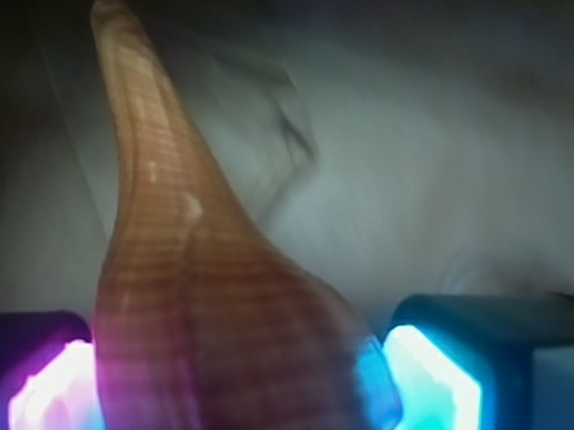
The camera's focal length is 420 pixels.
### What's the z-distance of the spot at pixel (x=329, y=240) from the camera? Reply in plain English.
0.103 m or so.

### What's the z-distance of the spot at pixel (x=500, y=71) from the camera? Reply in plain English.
Approximately 0.102 m.

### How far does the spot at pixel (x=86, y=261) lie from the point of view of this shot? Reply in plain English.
The depth is 0.098 m.

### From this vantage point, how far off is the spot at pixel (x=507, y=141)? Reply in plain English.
0.106 m.

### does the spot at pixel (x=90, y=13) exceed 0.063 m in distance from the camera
yes

